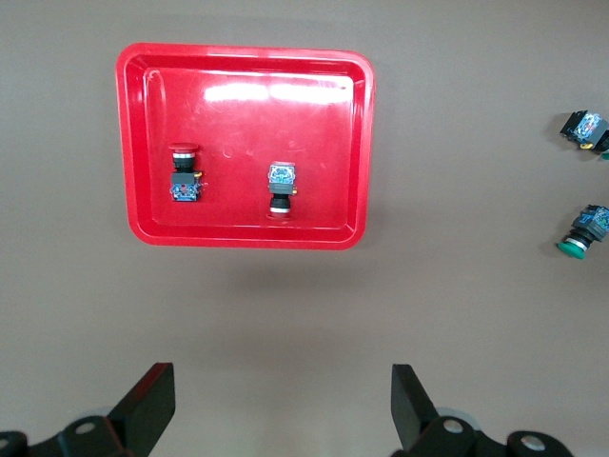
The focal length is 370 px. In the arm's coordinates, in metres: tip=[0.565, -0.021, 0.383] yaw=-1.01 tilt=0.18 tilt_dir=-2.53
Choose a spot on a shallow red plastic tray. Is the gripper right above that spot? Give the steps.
Shallow red plastic tray: pixel (257, 107)
Going straight down, the gripper lands at: (297, 204)
Error right in the image ≈ -0.051 m
Error up in the image ≈ 0.135 m
Image right, in the arm's axes = (cos(yaw), sin(yaw)) = (cos(-1.01), sin(-1.01)) = (0.532, -0.847)
Image up, in the arm's axes = (-sin(yaw), cos(yaw)) = (0.847, 0.532)
Move = error right × image right + error up × image up = -0.051 × (0.532, -0.847) + 0.135 × (0.847, 0.532) = (0.087, 0.115) m
New position = tip + move = (0.565, -0.021) + (0.087, 0.115) = (0.652, 0.094) m
Length of the move = √(0.087² + 0.115²) = 0.144 m
Lined up (within 0.02 m)? 0.144 ≥ 0.02, so no
